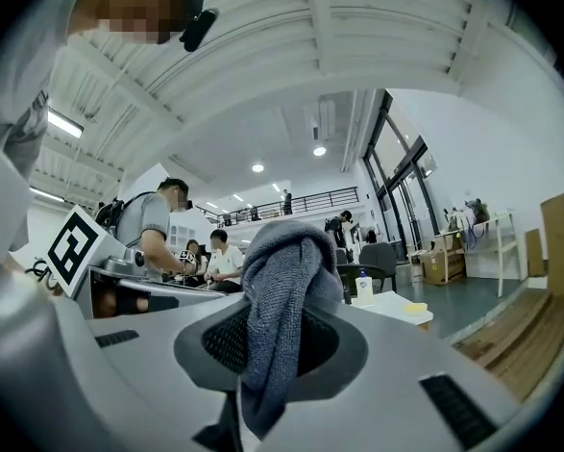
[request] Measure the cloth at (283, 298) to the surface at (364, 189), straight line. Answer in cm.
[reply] I get 671.1 centimetres.
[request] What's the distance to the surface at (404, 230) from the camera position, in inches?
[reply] It's 147.1 inches away.
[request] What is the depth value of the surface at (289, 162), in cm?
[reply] Close to 611.0 centimetres.
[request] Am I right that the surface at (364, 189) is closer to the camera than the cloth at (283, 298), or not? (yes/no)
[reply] no
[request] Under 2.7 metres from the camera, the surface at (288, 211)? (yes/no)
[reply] no
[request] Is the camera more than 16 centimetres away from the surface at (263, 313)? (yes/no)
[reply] no
